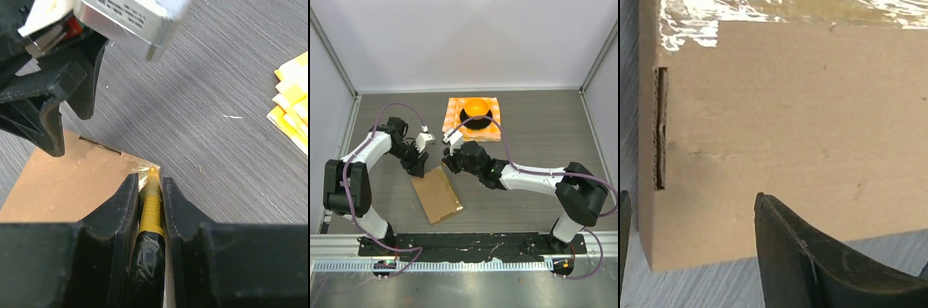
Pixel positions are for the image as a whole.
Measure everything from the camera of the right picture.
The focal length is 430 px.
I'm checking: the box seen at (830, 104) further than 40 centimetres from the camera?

nope

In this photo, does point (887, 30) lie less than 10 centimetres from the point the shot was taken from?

nope

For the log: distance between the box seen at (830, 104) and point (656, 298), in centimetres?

13.6 centimetres

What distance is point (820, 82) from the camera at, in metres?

0.186 metres

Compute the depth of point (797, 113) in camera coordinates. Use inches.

7.3 inches

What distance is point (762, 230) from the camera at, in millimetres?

135 millimetres

